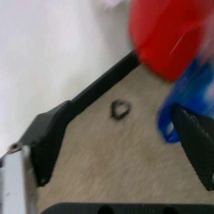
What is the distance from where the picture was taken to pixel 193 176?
278 mm

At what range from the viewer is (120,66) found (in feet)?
1.51

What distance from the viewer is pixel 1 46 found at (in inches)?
12.56

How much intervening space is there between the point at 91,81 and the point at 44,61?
0.464ft

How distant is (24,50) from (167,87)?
374 mm

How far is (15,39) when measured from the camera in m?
0.33

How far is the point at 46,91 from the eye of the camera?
15.97 inches

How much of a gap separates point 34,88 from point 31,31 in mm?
109

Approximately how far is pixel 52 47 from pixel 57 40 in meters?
0.02

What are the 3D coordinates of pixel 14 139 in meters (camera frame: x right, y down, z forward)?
(-0.272, 0.072, 0.423)

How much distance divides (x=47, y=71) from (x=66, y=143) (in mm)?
166

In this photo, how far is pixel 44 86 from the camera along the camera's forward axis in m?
0.40

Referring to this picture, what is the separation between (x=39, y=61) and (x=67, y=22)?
0.10 m

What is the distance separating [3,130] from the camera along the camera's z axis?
39.9 centimetres

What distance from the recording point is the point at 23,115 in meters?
0.40

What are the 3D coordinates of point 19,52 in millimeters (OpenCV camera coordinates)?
(-206, -96, 339)

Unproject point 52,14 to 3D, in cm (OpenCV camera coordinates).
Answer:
(-12.6, -16.2, 33.5)

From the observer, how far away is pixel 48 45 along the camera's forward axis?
35.9cm
